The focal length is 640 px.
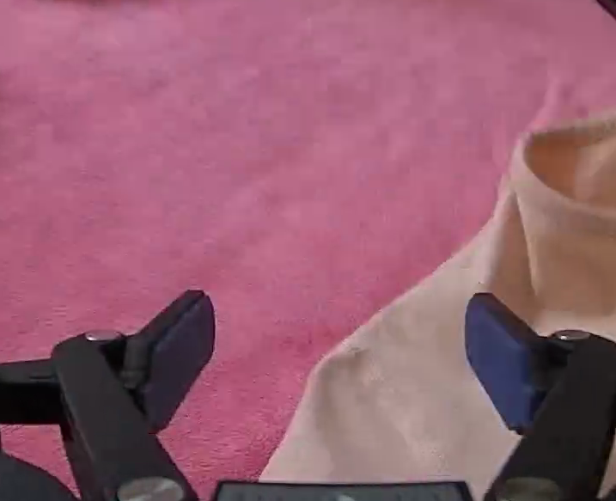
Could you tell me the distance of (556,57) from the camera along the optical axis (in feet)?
1.452

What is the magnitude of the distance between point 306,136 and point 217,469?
0.645ft

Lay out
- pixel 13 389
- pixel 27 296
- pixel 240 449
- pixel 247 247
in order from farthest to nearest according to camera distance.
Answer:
1. pixel 247 247
2. pixel 27 296
3. pixel 240 449
4. pixel 13 389

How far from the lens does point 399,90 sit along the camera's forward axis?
38.4 centimetres

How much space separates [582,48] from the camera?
46.0 centimetres

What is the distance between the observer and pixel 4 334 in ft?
0.741

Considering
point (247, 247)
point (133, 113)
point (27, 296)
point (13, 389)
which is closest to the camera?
point (13, 389)

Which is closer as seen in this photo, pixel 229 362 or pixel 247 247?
pixel 229 362

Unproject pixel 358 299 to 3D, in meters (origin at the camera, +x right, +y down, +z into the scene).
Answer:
(0.020, 0.020, 0.258)

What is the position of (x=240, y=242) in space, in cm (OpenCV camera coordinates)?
(-2.9, -0.3, 27.6)

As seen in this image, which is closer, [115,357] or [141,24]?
[115,357]

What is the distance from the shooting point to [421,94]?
38.4 cm

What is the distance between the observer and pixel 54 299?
0.242 m

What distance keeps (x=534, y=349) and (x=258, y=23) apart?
15.39 inches

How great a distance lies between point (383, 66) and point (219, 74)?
0.108 m

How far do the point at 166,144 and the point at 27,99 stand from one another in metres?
0.095

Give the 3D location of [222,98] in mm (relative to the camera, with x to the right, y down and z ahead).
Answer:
(-50, -87, 362)

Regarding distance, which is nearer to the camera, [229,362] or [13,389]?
[13,389]

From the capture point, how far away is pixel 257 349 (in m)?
0.236

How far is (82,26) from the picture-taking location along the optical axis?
41.0 centimetres

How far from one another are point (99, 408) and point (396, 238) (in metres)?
0.215

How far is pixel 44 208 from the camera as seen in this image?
27.8cm

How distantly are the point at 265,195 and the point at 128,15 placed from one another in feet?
0.730
